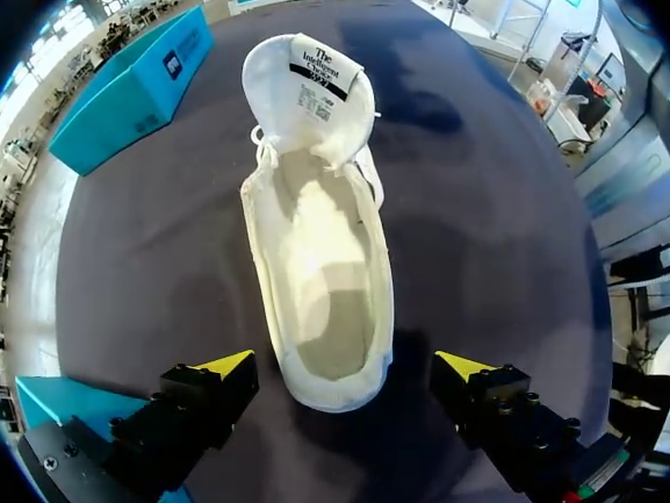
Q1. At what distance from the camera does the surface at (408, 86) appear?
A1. 298 mm

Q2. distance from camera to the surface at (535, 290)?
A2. 203 mm

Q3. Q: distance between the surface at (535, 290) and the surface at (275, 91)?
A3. 300 mm

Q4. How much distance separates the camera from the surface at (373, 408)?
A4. 183 mm

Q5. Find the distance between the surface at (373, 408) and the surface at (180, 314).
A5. 211 mm

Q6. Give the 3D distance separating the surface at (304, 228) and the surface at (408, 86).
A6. 276 mm

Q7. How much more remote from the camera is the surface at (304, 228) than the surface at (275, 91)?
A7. 117 mm

